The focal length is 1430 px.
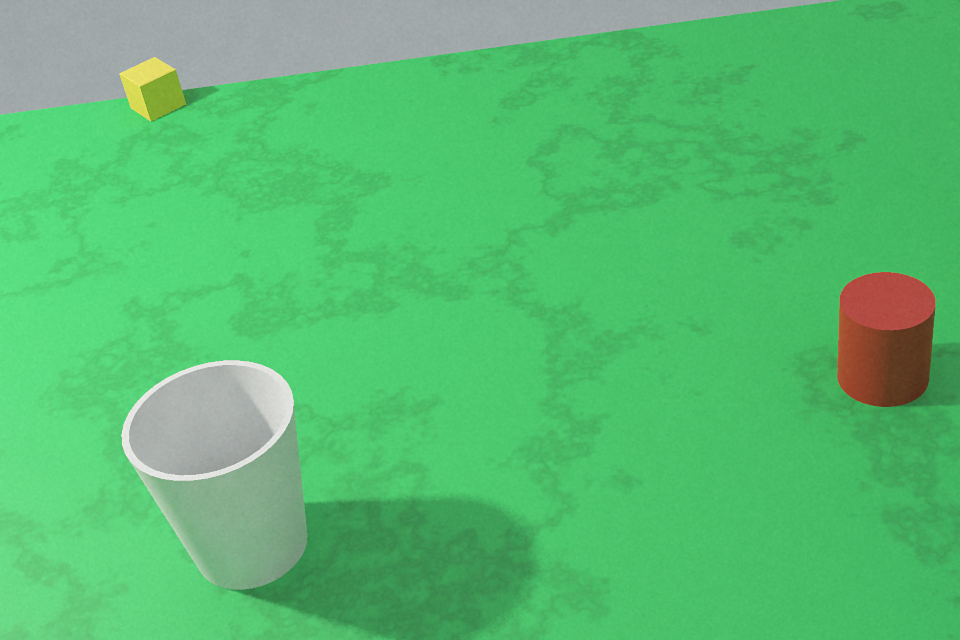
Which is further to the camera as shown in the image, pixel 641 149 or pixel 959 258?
pixel 641 149

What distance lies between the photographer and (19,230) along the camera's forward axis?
2.890 feet

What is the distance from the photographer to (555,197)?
2.728 ft

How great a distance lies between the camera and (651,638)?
1.899ft

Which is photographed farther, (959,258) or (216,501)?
(959,258)

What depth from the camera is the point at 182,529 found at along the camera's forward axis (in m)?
0.603

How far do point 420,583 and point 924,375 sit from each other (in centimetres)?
25.1

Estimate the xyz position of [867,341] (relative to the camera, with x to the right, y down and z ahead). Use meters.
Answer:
(0.174, 0.010, 0.643)

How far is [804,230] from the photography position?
0.775 meters

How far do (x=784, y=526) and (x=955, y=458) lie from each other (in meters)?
0.086

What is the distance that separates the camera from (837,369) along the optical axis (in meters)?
0.679

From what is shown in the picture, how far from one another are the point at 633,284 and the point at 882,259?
5.12 inches

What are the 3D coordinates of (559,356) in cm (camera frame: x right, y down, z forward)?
(4.0, 1.8, 72.2)

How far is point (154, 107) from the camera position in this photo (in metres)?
0.961

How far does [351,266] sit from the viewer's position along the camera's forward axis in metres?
0.805

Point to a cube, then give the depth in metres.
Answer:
(153, 89), 0.955 metres

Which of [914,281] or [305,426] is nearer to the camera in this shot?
[914,281]

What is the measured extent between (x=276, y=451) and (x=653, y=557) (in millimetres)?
167
